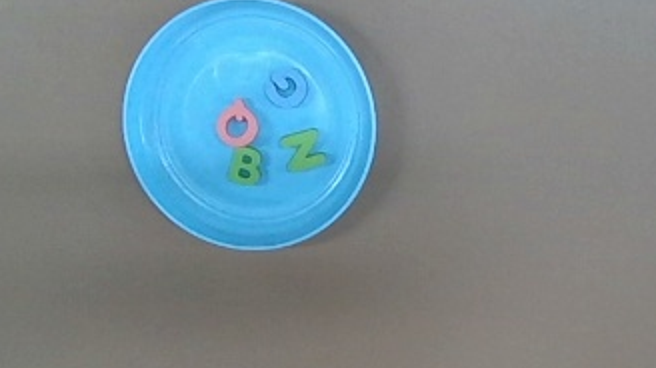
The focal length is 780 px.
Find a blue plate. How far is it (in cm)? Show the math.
Location: (249, 109)
Edges: (125, 123), (375, 123)
Apparent size = 375 - 125 = 250 px
Actual size ≈ 19.5 cm
Depth = focal length · actual size / apparent size = 780 · 19.5 / 250 = 60.8 cm
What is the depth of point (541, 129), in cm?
61.5
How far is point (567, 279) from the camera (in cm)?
63.8
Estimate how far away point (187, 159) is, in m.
0.624
